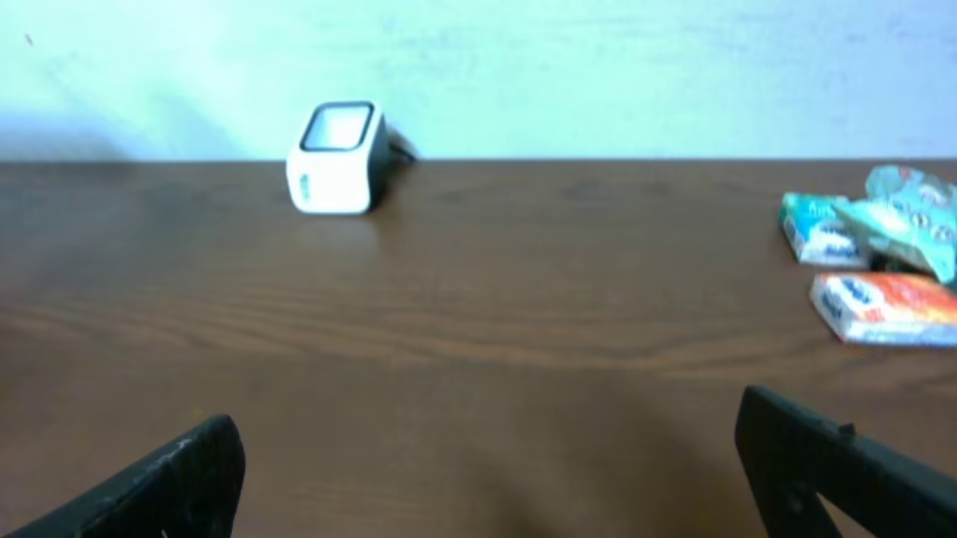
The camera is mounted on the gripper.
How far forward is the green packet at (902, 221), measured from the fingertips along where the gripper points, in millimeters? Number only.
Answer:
251
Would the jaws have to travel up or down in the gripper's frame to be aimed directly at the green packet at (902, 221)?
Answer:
down
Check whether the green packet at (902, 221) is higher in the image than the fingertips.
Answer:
yes
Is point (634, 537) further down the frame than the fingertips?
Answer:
yes
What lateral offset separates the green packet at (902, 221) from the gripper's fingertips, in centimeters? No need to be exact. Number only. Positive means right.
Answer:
30
